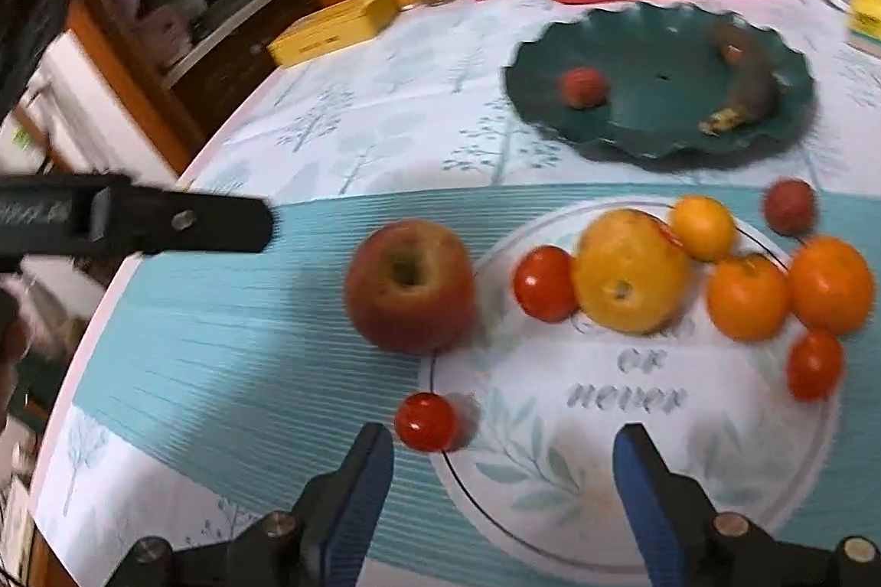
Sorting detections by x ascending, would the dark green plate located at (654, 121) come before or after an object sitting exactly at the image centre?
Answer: After
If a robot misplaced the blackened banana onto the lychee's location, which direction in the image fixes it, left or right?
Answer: Right
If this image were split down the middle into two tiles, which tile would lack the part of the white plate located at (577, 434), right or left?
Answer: Left
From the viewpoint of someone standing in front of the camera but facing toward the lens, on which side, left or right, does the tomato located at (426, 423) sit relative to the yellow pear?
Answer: Right
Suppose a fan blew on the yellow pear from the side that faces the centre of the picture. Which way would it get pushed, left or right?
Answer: Right
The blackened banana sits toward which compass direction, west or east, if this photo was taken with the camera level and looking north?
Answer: East
